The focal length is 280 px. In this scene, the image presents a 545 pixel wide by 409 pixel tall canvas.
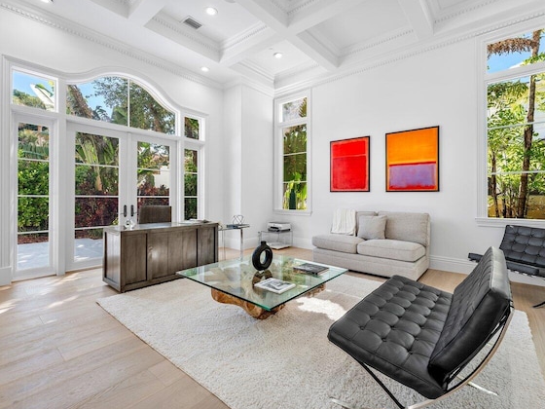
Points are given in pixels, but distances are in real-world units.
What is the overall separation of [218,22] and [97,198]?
3.25 m

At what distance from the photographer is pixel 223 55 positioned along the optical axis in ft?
16.4

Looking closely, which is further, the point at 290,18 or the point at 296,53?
the point at 296,53

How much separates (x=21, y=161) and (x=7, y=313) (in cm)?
203

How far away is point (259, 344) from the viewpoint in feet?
6.96

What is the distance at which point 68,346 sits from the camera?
214 centimetres

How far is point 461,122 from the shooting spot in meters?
4.00

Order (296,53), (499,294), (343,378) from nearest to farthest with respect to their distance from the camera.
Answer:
(499,294), (343,378), (296,53)

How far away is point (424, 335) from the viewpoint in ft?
4.91

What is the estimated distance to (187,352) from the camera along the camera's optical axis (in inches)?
80.3

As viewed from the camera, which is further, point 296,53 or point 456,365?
point 296,53

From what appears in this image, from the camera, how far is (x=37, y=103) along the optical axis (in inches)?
152

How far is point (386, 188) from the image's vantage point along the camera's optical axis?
15.5 feet

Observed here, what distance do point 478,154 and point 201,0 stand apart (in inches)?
170

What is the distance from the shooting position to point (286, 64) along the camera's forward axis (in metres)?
5.68

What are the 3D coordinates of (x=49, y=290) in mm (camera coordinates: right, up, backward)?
(-2559, -989, -3325)

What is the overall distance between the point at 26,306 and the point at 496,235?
559 centimetres

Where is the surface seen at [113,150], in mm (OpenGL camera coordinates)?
(-2535, 865, -4601)

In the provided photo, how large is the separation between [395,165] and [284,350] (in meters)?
3.66

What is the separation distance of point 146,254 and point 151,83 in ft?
10.3

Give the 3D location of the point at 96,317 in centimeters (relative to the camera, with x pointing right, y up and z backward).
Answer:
(-159, -103, -261)

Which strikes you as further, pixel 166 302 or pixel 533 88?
pixel 533 88

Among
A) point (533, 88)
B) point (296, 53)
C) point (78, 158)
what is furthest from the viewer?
point (296, 53)
